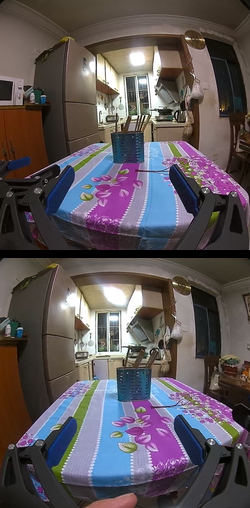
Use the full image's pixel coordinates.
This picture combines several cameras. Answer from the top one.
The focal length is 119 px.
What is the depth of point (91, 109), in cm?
131.8
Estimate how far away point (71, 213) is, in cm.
21.1
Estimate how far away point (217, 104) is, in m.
1.186
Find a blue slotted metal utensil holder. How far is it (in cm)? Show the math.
Position in the image: (127, 146)
Endpoints: (112, 147), (143, 147)
Size in the image = 143 - 112 = 31 px
Real size ≈ 14.2 cm
Distance = focal length · real size / size in the image = 119 · 14.2 / 31 = 54.5 cm
